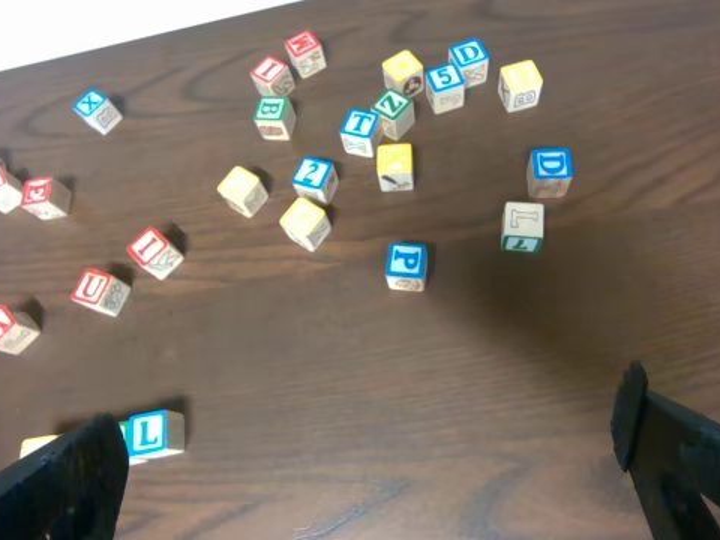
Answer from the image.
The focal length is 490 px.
Q1. Sideways adjustment for the green-edged cube at (276, 117) (centimetres)?
A1. 8.3 cm left.

Q2. Would lining up on the yellow cube at (519, 84) mean heading right?
A2. Yes.

Q3. Which side of the fingers is the yellow block at (392, 152) on, and how far over (centimetres)?
A3. 2.6 cm right.

Q4. In the gripper frame, how far must I translate up or down so I'm aligned with the yellow cube at (519, 84) (centimetres)?
A4. 4.0 cm up.

